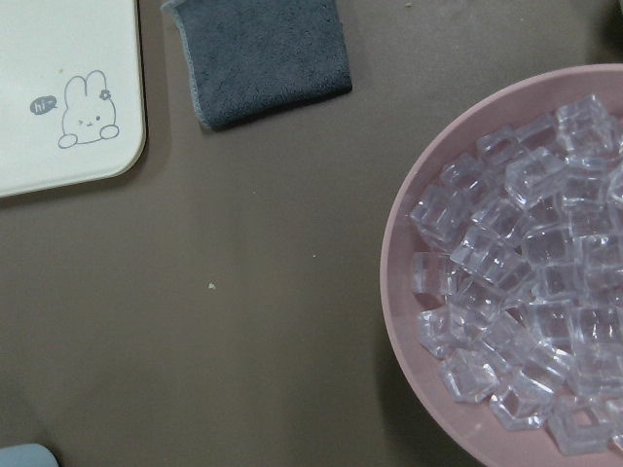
Operator: Which is nearer to us in this shot, the point at (x=555, y=114) or the point at (x=71, y=336)?
Robot: point at (x=555, y=114)
Operator: Which is nearer to us in this shot, the point at (x=123, y=42) or the point at (x=505, y=225)?
Robot: point at (x=505, y=225)
Operator: Work out how far the point at (x=126, y=409) is from the camera's viewpoint. Measure in centimeters. Number only.
Robot: 35.7
Operator: Depth to the point at (x=187, y=197), please. Measure in centimeters. Number only.
Robot: 36.1
Operator: I'd like to know the distance between the point at (x=354, y=31) and the point at (x=123, y=42). Measure in centimeters. Number only.
Robot: 20.0
Operator: In this picture, how far from the camera is the point at (x=354, y=31) in centimeters? Number only.
Robot: 34.2
